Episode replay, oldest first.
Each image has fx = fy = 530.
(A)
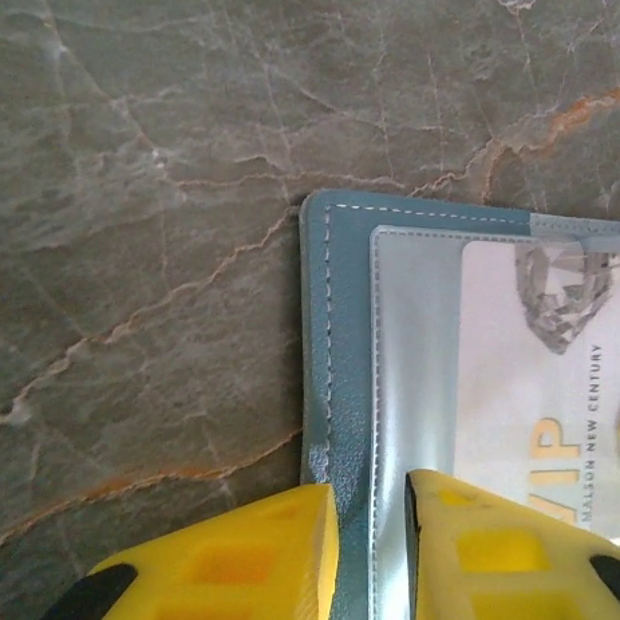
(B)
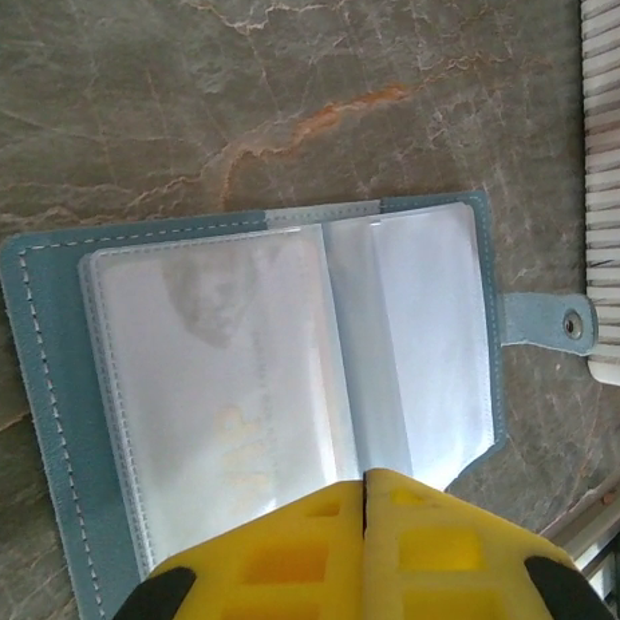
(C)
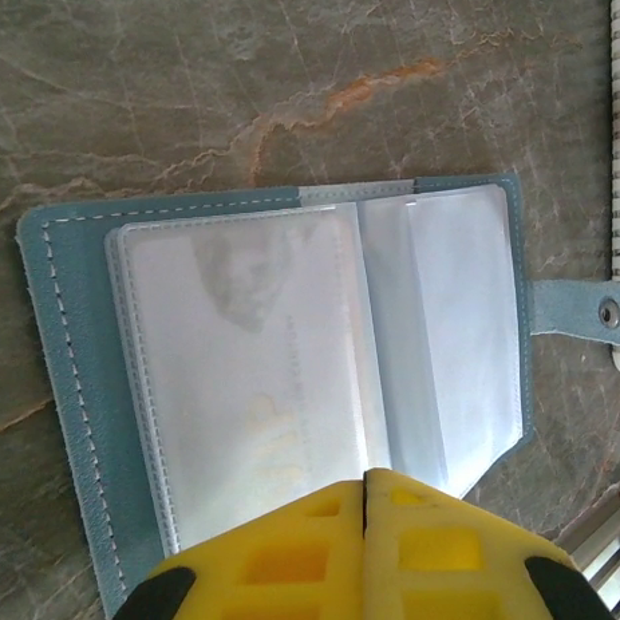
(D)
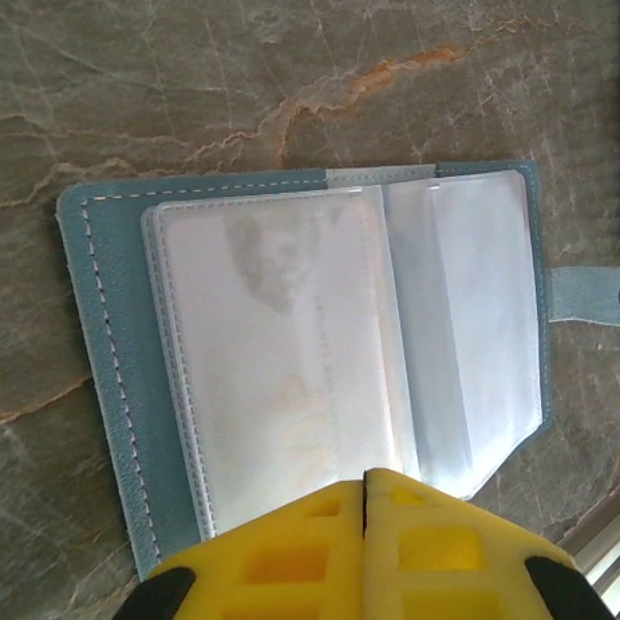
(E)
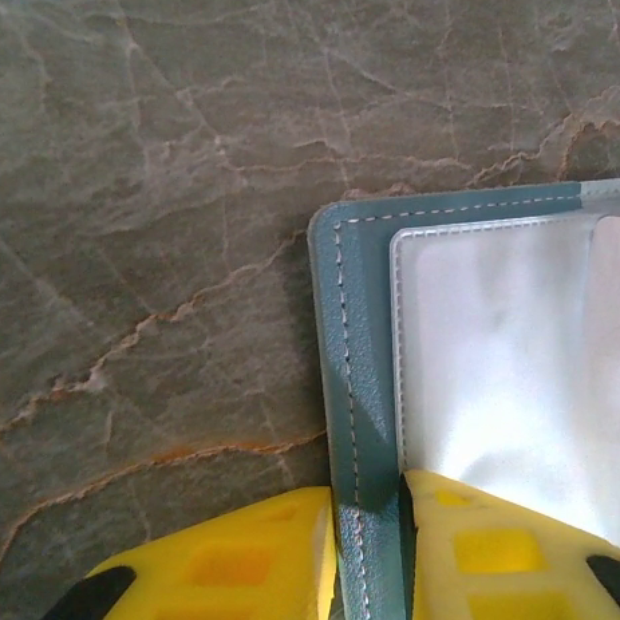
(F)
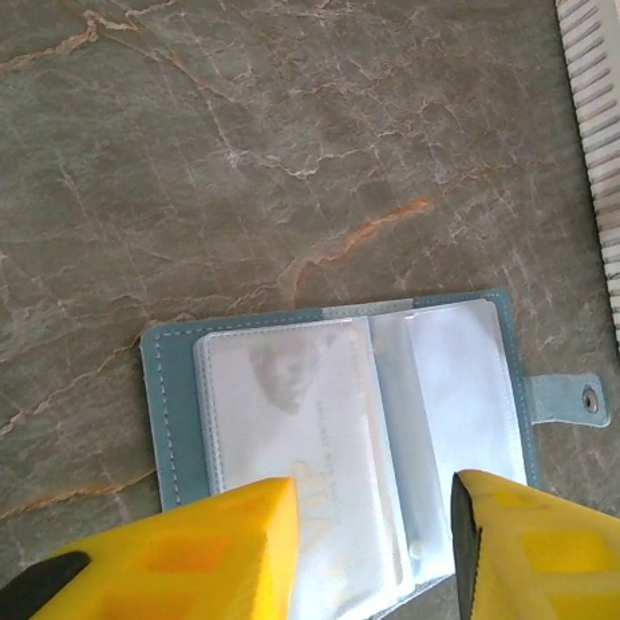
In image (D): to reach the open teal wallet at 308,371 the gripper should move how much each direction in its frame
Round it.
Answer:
Left: 1 centimeter / up: 1 centimeter / forward: 3 centimeters
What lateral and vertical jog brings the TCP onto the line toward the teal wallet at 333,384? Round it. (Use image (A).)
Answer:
Left: 1 centimeter / up: 2 centimeters
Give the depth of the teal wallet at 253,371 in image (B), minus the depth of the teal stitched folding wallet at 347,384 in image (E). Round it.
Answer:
4 centimeters
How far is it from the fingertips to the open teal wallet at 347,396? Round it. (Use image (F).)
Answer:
Approximately 8 centimeters
